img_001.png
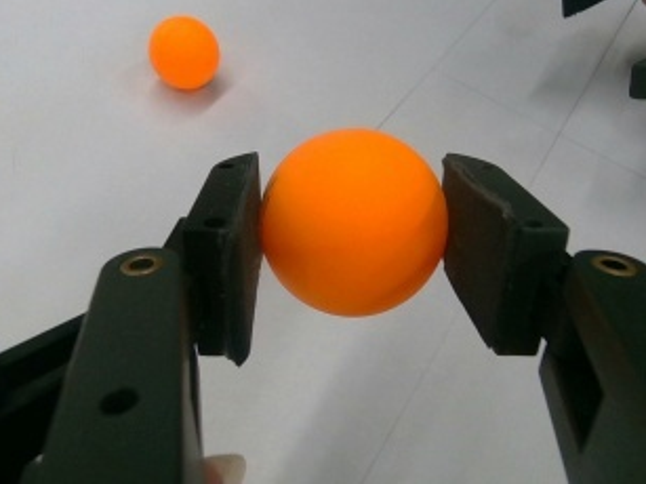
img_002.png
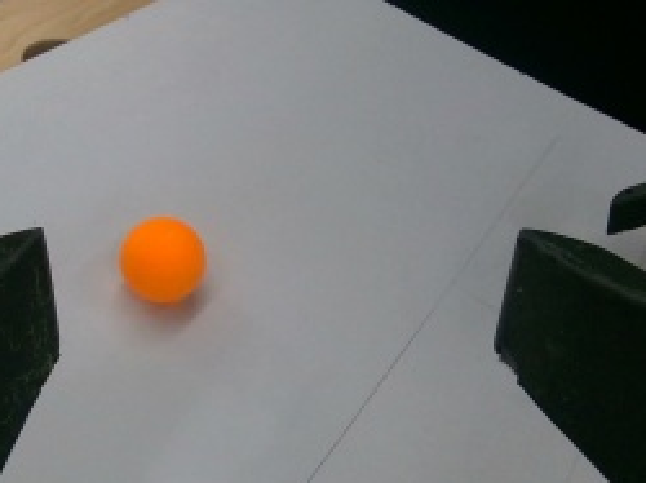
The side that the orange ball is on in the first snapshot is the left.
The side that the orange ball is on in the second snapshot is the left.
